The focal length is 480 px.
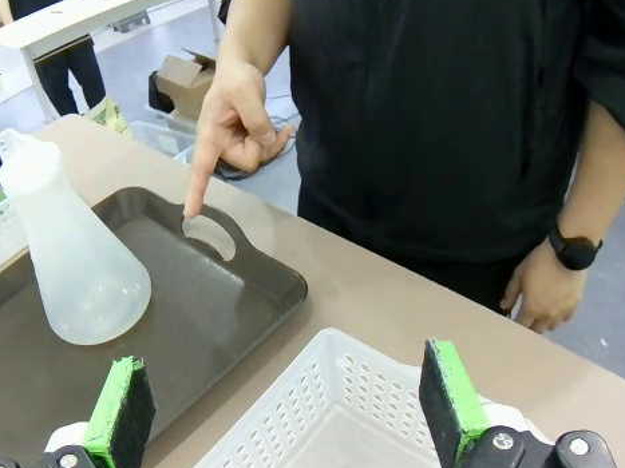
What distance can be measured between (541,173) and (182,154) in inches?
73.79

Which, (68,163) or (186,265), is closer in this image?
(186,265)

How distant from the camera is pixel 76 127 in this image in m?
0.76

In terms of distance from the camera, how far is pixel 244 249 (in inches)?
17.67

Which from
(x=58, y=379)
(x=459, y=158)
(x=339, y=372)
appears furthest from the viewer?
(x=459, y=158)

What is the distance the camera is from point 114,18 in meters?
1.62

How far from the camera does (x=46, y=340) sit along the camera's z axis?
0.41m

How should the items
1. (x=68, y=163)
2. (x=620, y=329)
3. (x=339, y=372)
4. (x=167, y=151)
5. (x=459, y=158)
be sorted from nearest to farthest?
(x=339, y=372) → (x=459, y=158) → (x=68, y=163) → (x=620, y=329) → (x=167, y=151)

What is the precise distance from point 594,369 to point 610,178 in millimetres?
167

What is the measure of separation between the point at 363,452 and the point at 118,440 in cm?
25.6

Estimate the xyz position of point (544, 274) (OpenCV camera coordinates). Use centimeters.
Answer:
(22.7, 3.8, 43.7)

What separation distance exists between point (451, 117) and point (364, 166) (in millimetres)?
117

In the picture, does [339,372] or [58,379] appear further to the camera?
[58,379]

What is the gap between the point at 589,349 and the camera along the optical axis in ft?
4.39

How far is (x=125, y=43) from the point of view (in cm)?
387.6

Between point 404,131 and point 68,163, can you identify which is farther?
point 68,163

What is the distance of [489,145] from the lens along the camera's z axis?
413 mm

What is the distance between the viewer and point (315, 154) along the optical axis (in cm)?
54.5

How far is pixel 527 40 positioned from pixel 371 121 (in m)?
0.17

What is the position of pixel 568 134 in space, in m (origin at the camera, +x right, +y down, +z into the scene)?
(0.246, -0.096, 0.415)

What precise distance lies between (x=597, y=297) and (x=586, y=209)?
1.33 m

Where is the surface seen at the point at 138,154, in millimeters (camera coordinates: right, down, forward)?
(-246, -115, 653)

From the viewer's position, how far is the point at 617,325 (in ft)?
4.55
